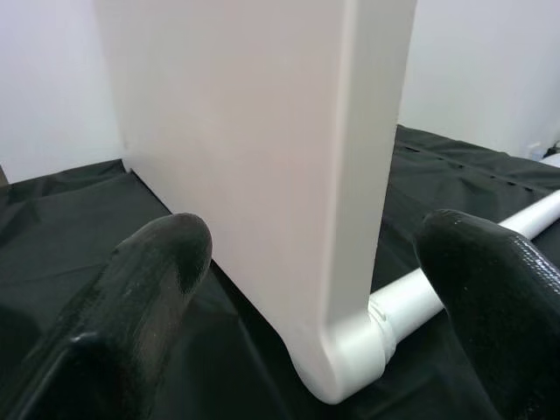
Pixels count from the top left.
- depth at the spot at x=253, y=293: 0.28 meters
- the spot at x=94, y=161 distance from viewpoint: 0.60 meters
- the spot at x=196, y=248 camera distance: 0.09 meters
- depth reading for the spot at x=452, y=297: 0.08 meters
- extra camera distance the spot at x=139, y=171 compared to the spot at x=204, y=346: 0.27 meters
